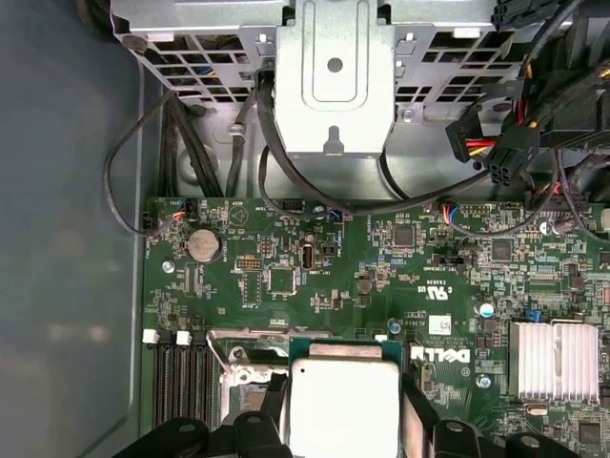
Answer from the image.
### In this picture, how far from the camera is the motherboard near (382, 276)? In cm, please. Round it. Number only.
23

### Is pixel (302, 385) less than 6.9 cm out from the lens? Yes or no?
no

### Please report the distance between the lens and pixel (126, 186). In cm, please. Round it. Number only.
22

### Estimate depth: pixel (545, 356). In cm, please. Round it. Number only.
22

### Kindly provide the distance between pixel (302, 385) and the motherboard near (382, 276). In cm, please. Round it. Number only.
11

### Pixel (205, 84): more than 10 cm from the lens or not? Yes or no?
yes

